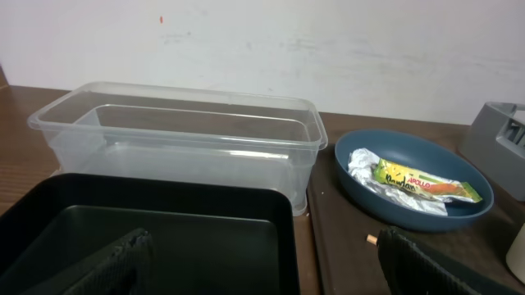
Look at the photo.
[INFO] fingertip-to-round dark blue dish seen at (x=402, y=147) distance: 16.3 inches
